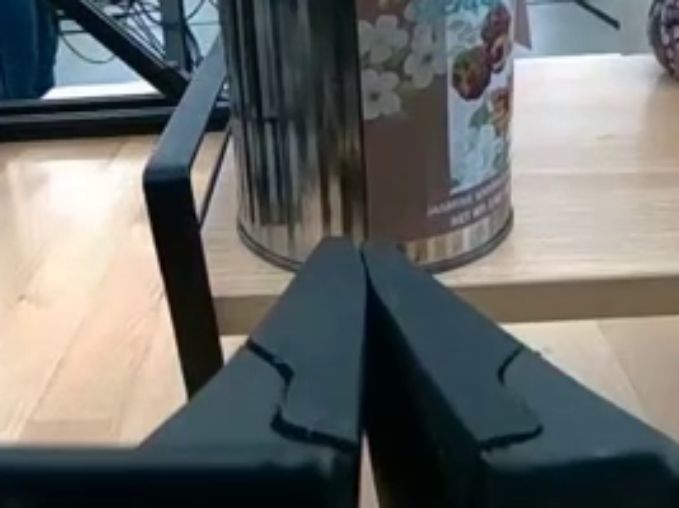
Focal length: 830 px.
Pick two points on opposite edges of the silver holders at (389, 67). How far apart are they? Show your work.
Actual size ~ 6.6 cm
Opposite edges: (230, 76), (511, 61)
Size in the image = sqrt((511 - 230)**2 + (76 - 61)**2) = 281 px
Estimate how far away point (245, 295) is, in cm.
19.4
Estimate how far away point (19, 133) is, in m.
0.78
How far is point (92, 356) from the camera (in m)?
0.43
